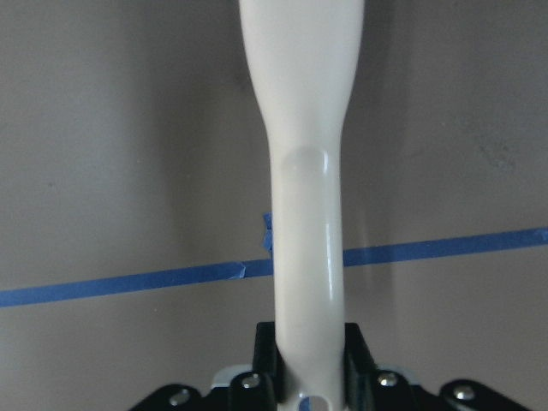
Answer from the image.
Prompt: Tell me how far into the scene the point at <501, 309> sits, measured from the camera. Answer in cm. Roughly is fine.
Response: Roughly 21 centimeters

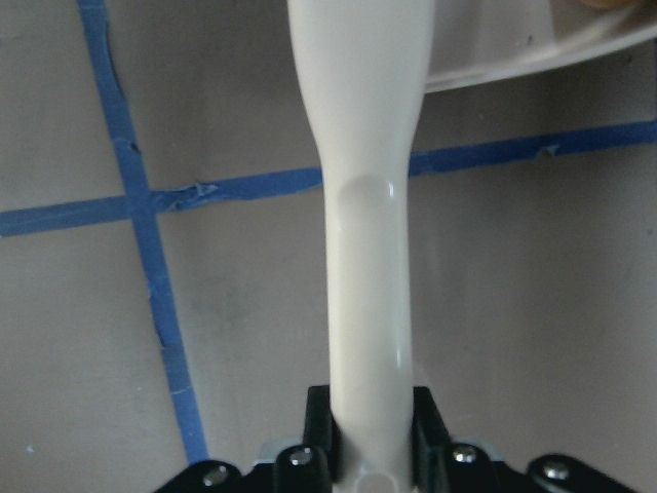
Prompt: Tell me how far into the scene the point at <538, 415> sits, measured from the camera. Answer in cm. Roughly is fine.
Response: Roughly 24 centimeters

